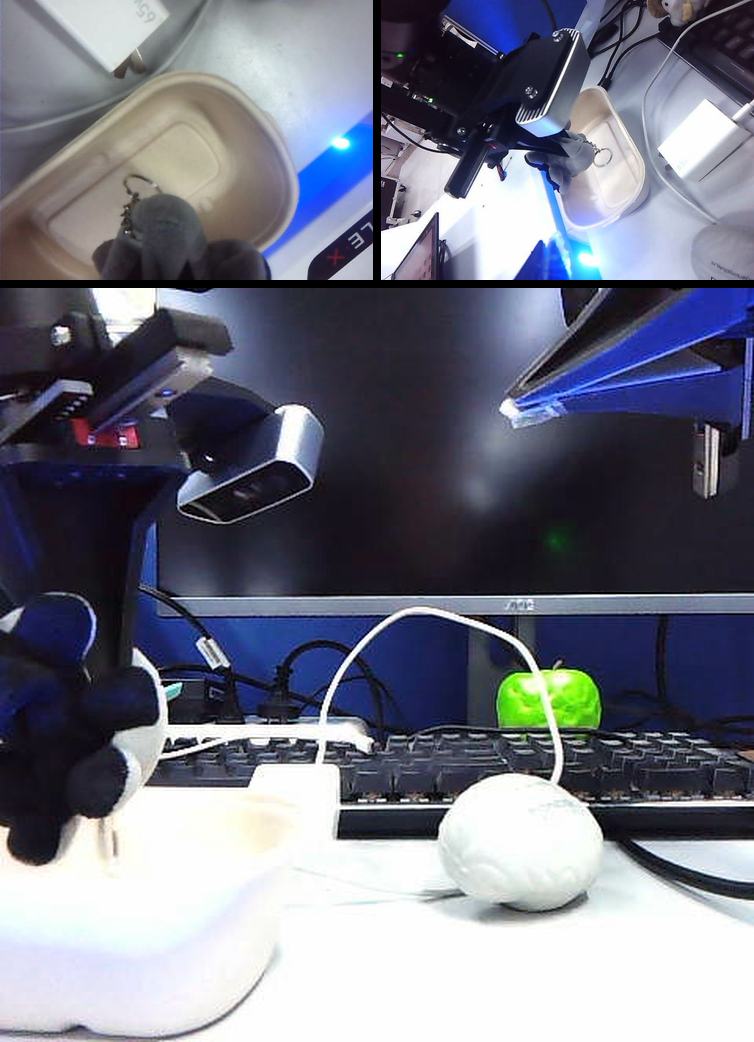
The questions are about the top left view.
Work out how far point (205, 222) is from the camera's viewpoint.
18.7 cm

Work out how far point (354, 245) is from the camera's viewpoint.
21.8 cm

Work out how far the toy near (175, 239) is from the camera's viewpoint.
8.8 cm

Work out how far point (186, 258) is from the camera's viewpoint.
8.7 cm

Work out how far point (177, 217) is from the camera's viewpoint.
9.4 cm

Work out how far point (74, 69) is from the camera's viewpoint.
15.9 cm

